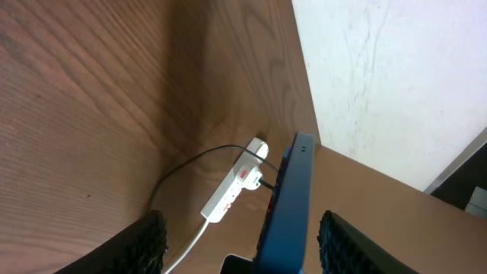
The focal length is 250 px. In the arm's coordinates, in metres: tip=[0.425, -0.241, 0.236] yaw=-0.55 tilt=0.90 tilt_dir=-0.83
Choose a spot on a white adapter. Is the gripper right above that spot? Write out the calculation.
White adapter: pixel (244, 175)
Spot straight below the gripper: (33, 62)
Offset right in the picture ≈ 0.229 m
Offset up in the picture ≈ -0.296 m
Picture right, in the arm's axes = (cos(yaw), sin(yaw)) = (cos(-0.55), sin(-0.55)) = (0.853, -0.523)
Picture up, in the arm's axes = (-sin(yaw), cos(yaw)) = (0.523, 0.853)
Move = offset right · picture right + offset up · picture up = 0.229 · (0.853, -0.523) + (-0.296) · (0.523, 0.853) = (0.041, -0.372) m
New position = tip + move = (0.425, -0.241) + (0.041, -0.372) = (0.466, -0.613) m
Distance to move = √(0.041² + (-0.372)²) = 0.374 m
Lined up (within 0.02 m)? 0.374 ≥ 0.02, so no
